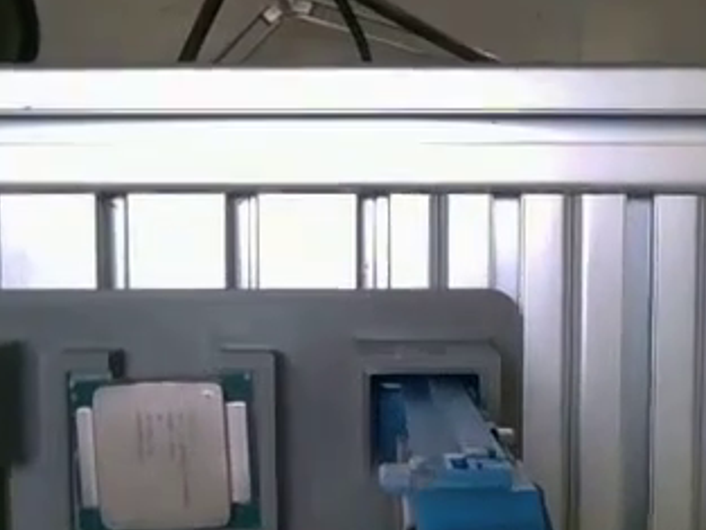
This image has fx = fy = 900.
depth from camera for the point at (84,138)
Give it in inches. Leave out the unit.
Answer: 10.9
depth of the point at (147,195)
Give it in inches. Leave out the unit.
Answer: 10.9
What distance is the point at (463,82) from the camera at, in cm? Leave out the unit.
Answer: 27.1
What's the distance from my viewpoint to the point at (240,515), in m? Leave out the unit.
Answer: 0.258
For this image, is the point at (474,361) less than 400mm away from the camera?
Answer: Yes.
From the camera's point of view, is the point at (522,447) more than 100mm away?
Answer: Yes.
